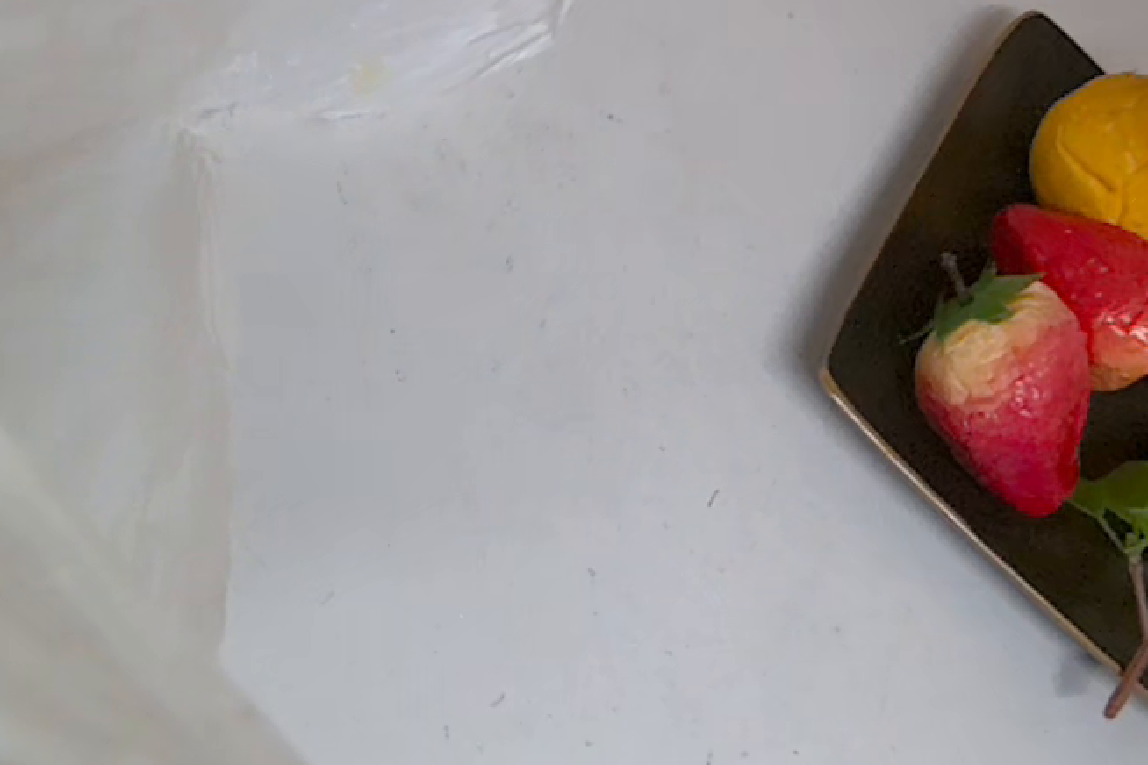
Along the camera's viewing axis, the strawberry at pixel (1001, 371) is 38.1 cm out.
The strawberry at pixel (1001, 371) has a width of 5.6 cm.
The dark plate has a depth from the camera of 41.1 cm.
Going straight from the strawberry at pixel (1001, 371) to the dark plate at pixel (1059, 553) covers 7.3 cm.
